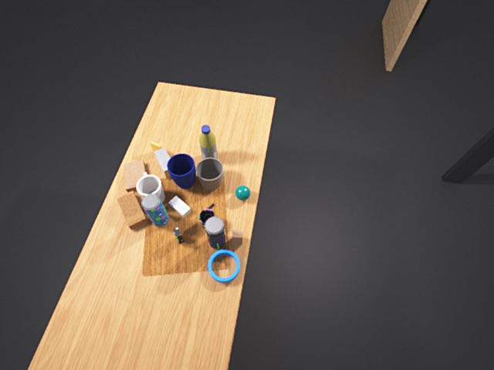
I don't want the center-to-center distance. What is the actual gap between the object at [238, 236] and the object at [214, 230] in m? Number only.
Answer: 0.021
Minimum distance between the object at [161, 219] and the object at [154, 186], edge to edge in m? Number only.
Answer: 0.021
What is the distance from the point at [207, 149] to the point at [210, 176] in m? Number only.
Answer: 0.104
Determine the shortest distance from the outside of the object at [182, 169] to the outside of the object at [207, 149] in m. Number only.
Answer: 0.057
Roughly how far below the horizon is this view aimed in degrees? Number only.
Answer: 60
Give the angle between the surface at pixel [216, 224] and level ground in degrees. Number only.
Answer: 0
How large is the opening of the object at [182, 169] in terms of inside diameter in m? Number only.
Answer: 0.081
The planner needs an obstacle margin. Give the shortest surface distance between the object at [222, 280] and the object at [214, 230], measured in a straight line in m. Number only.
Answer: 0.012
